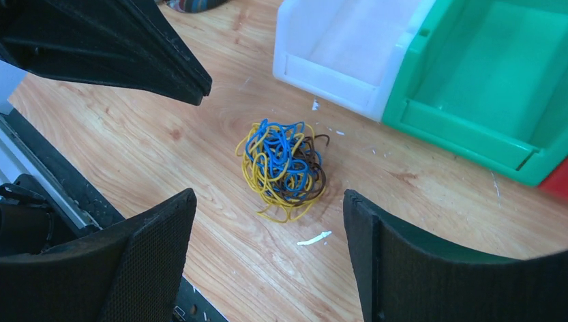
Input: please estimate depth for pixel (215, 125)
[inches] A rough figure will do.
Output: 14 inches.
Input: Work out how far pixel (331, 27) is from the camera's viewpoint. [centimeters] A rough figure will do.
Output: 33 centimeters.
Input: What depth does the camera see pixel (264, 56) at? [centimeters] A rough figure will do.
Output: 35 centimeters.
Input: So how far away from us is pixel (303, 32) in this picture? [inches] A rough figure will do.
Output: 12 inches.
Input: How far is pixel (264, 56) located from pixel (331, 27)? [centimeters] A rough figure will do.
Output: 9 centimeters.
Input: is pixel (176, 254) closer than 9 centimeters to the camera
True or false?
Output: False.
